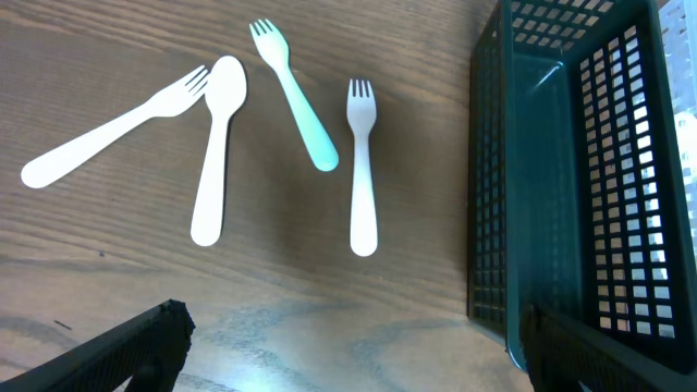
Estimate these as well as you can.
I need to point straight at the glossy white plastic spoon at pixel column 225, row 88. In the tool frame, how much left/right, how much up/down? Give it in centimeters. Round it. left: 11, up: 2
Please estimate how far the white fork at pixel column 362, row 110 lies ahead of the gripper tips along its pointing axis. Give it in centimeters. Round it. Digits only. 25
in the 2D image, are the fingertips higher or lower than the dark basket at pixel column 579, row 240 lower
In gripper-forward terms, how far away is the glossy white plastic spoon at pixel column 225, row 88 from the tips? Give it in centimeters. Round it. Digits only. 24
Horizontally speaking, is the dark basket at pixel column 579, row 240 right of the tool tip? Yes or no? yes
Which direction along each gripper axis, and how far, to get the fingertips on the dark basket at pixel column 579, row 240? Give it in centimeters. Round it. right: 20, down: 10, forward: 19
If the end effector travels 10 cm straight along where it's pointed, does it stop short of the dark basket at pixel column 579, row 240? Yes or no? yes
